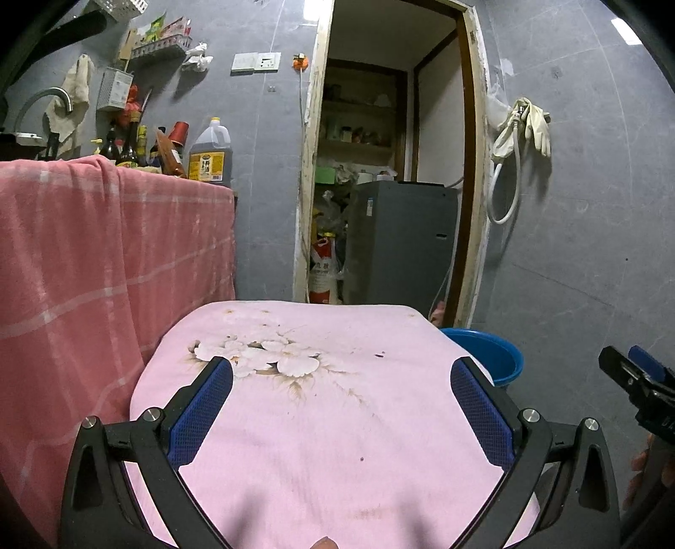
<question>Please compare the spot at (443, 191) and the spot at (352, 447) and say which is nearer to the camera.</question>
<answer>Looking at the spot at (443, 191) and the spot at (352, 447), what sits nearer the lens is the spot at (352, 447).</answer>
<question>Which has the lower depth value, the pink cloth near (321, 422) or the spot at (345, 321)?</question>
<answer>Looking at the pink cloth near (321, 422) and the spot at (345, 321), the camera sits closer to the pink cloth near (321, 422).</answer>
<question>The spot at (390, 183) and the spot at (321, 230): which is further from the camera?</question>
<answer>Between the spot at (321, 230) and the spot at (390, 183), the one that lies farther from the camera is the spot at (321, 230).</answer>
<question>Of the spot at (447, 218) and the spot at (538, 218), which has the smaller depth?</question>
<answer>The nearer to the camera, of the spot at (447, 218) and the spot at (538, 218), is the spot at (538, 218).</answer>
<question>The spot at (321, 230) to the pink cloth near (321, 422), how far?</question>
<answer>The spot at (321, 230) and the pink cloth near (321, 422) sit about 1.756 m from each other.</answer>
<question>How long would a straight line from the spot at (390, 183) to the spot at (538, 218) be?</question>
<answer>Between the spot at (390, 183) and the spot at (538, 218), the distance is 0.715 m.</answer>
<question>Find the real distance, not the image one, between the spot at (447, 218) and the spot at (443, 191).</question>
<answer>As the crow flies, the spot at (447, 218) to the spot at (443, 191) is 0.157 m.</answer>
